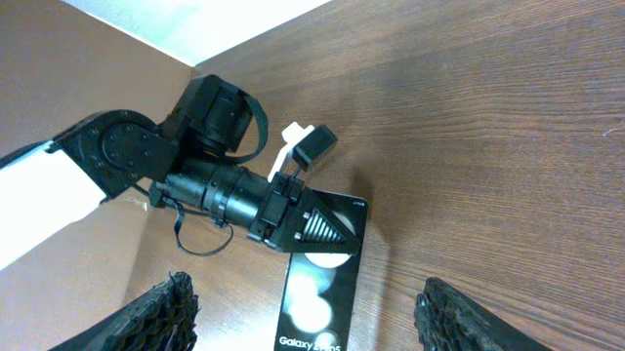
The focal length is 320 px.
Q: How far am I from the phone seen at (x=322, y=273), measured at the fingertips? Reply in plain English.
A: Distance from the fingertips to the phone seen at (x=322, y=273): 224 millimeters.
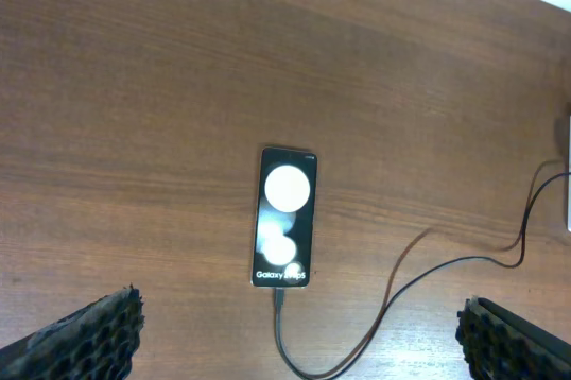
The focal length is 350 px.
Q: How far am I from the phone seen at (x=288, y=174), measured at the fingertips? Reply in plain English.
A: Distance from the fingertips to the phone seen at (x=288, y=174): 330 millimeters.
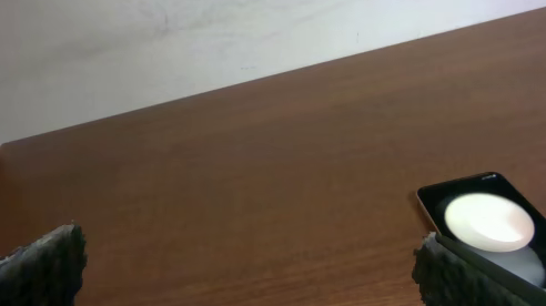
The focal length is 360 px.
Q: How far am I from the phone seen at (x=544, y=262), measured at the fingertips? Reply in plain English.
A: Distance from the fingertips to the phone seen at (x=544, y=262): 239 millimeters.
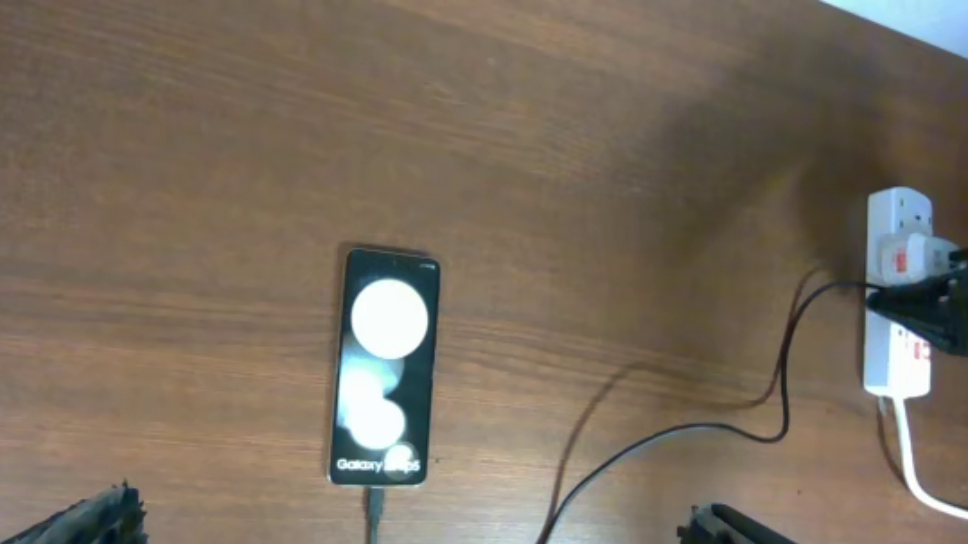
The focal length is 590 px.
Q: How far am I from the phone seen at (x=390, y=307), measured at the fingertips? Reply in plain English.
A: Distance from the fingertips to the phone seen at (x=390, y=307): 328 millimeters.
